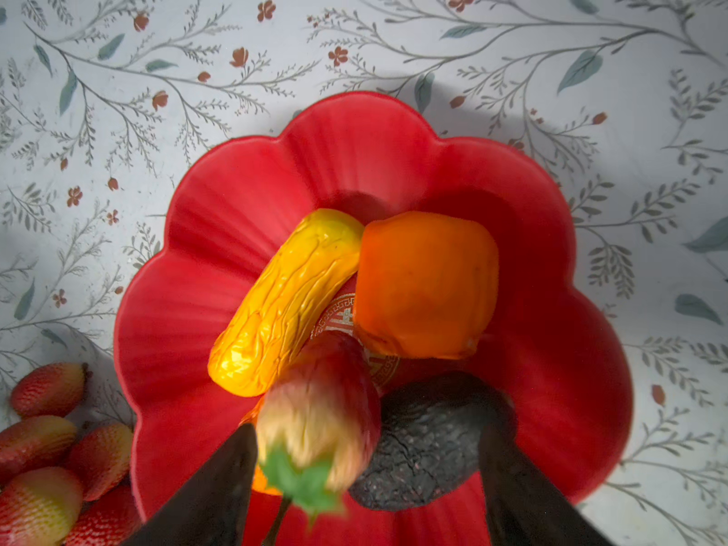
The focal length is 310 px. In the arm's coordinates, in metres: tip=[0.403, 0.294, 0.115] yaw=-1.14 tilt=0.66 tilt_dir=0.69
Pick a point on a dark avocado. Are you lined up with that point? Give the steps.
Dark avocado: at (437, 412)
Spot straight below the gripper: (391, 392)
Error right in the image ≈ 0.022 m
Error up in the image ≈ -0.004 m
Image right, in the arm's axes = (cos(yaw), sin(yaw)) = (cos(-1.14), sin(-1.14)) = (0.418, -0.909)
Image up, in the arm's axes = (-sin(yaw), cos(yaw)) = (0.909, 0.418)
Move = error right × image right + error up × image up = 0.022 × (0.418, -0.909) + (-0.004) × (0.909, 0.418) = (0.006, -0.022) m
Target = tip + move = (0.403, 0.294) + (0.006, -0.022) = (0.409, 0.272) m
Length of the move = √(0.006² + (-0.022)²) = 0.023 m
Lined up (within 0.02 m)? 0.023 ≥ 0.02, so no
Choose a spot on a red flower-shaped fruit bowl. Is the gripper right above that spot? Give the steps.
Red flower-shaped fruit bowl: at (359, 158)
Spot straight below the gripper: (391, 392)
Error right in the image ≈ -0.016 m
Error up in the image ≈ 0.121 m
Image right, in the arm's axes = (cos(yaw), sin(yaw)) = (cos(-1.14), sin(-1.14)) = (0.418, -0.909)
Image up, in the arm's axes = (-sin(yaw), cos(yaw)) = (0.909, 0.418)
Move = error right × image right + error up × image up = -0.016 × (0.418, -0.909) + 0.121 × (0.909, 0.418) = (0.103, 0.065) m
Target = tip + move = (0.403, 0.294) + (0.103, 0.065) = (0.506, 0.359) m
Length of the move = √(0.103² + 0.065²) = 0.122 m
Lined up (within 0.02 m)? 0.122 ≥ 0.02, so no
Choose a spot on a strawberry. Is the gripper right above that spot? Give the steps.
Strawberry: at (34, 442)
Spot straight below the gripper: (391, 392)
Error right in the image ≈ -0.212 m
Error up in the image ≈ -0.032 m
Image right, in the arm's axes = (cos(yaw), sin(yaw)) = (cos(-1.14), sin(-1.14)) = (0.418, -0.909)
Image up, in the arm's axes = (-sin(yaw), cos(yaw)) = (0.909, 0.418)
Move = error right × image right + error up × image up = -0.212 × (0.418, -0.909) + (-0.032) × (0.909, 0.418) = (-0.118, 0.179) m
Target = tip + move = (0.403, 0.294) + (-0.118, 0.179) = (0.285, 0.473) m
Length of the move = √((-0.118)² + 0.179²) = 0.214 m
Lined up (within 0.02 m)? 0.214 ≥ 0.02, so no
